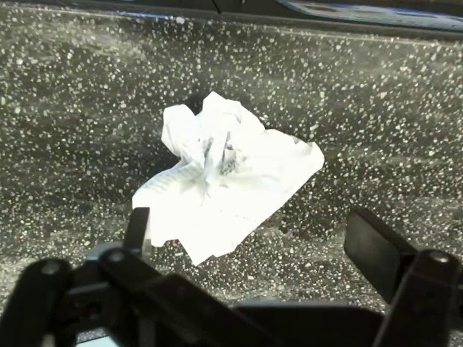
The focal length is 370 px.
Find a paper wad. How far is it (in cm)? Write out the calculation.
Position in the image: (229, 186)
Opposite edges: (184, 249), (254, 116)
Span in the image = sqrt((254 - 184)**2 + (249 - 116)**2) = 150 px
True span ~ 9.5 cm
Depth = focal length * true span / span in the image = 370 * 9.5 / 150 = 23.4 cm
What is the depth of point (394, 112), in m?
0.231
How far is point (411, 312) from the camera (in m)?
0.084
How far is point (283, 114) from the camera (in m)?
0.234
